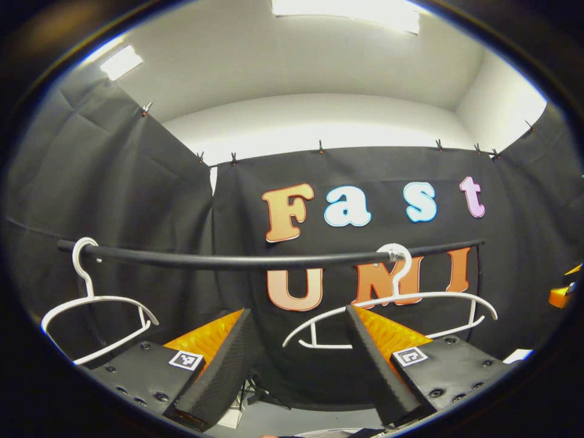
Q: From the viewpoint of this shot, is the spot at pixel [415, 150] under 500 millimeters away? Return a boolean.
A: False
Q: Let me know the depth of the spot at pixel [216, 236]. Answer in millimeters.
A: Approximately 975 millimeters
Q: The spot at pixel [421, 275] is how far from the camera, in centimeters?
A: Approximately 71.3 centimeters
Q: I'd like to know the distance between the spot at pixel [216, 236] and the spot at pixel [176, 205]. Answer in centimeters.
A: Approximately 29.5 centimeters
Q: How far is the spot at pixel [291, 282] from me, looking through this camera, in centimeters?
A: Approximately 84.7 centimeters
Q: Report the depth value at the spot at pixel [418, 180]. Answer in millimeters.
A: Approximately 852 millimeters
